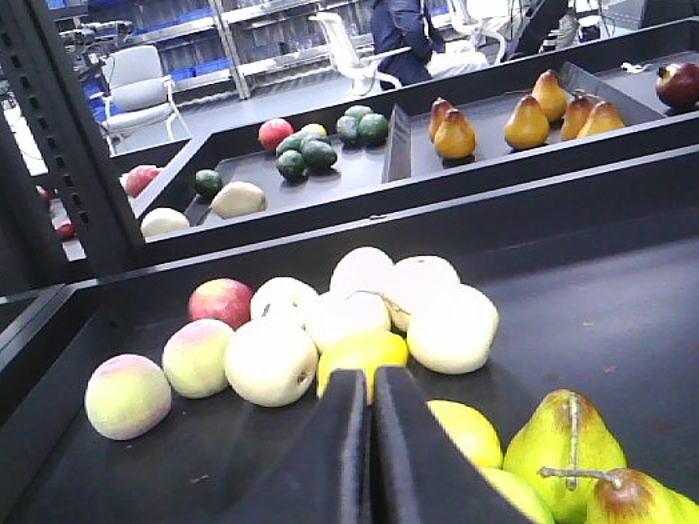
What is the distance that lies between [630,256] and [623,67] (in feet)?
3.040

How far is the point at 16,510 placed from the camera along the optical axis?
1.942 feet

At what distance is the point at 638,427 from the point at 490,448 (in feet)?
0.411

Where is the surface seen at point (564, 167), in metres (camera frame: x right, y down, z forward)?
(0.290, -0.128, 0.885)

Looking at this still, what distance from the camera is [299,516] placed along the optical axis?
2.82 inches

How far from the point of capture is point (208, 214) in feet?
4.035

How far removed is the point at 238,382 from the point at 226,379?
66 mm

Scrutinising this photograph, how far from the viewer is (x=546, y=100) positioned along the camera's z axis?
119.7cm

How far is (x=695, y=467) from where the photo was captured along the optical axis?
0.442m

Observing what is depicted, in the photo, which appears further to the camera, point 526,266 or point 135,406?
point 526,266

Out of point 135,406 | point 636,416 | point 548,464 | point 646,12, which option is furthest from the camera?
point 646,12

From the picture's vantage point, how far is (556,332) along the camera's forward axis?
625 millimetres

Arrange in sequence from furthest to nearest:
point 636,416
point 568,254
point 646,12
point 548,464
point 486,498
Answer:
1. point 646,12
2. point 568,254
3. point 636,416
4. point 548,464
5. point 486,498

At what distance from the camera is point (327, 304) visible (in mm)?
655

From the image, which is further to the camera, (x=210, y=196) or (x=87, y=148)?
(x=210, y=196)

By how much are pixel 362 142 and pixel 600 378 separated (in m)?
0.994

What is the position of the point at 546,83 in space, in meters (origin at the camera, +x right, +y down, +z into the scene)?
(0.362, -0.330, 1.208)

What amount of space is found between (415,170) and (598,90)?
1.258 ft

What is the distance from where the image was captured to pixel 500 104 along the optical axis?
1.455 metres

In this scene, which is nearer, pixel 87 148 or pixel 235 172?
pixel 87 148

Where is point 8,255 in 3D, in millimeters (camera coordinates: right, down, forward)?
(-447, -9, 885)

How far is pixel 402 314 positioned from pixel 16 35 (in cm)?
54.2

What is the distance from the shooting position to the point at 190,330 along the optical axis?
68.2cm
